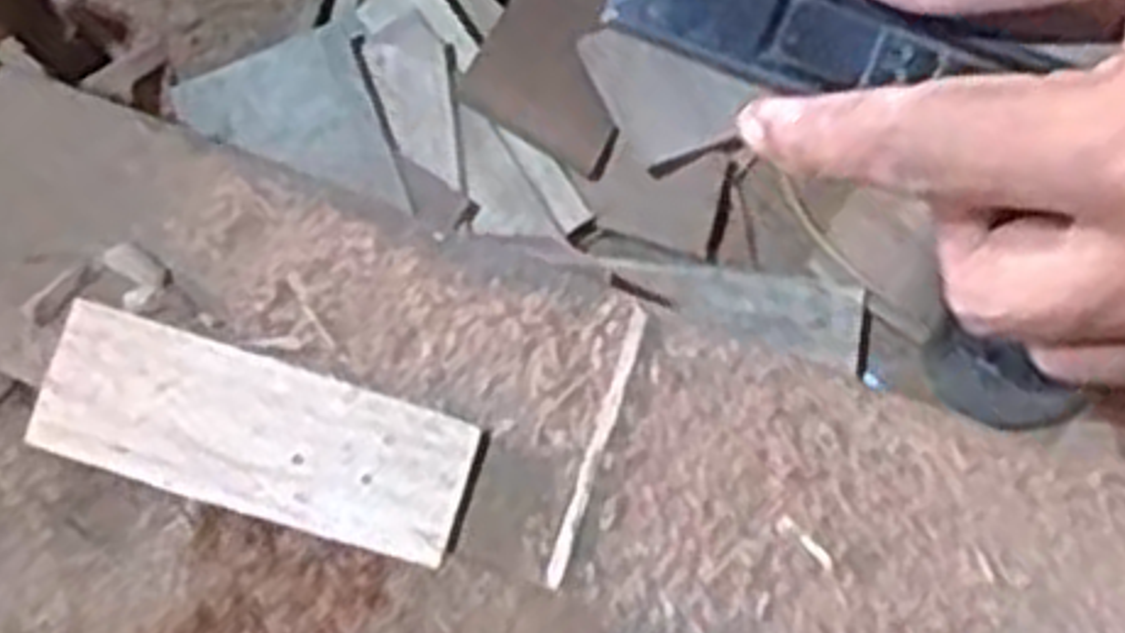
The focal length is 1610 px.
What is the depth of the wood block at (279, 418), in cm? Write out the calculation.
Edge pixels: (46, 366), (464, 502)
Actual size: about 21.5 cm
Size in pixels = sqrt((464 - 46)^2 + (502 - 366)^2) = 440 px
Depth = focal length * actual size / size in pixels = 1610 * 21.5 / 440 = 78.7 cm
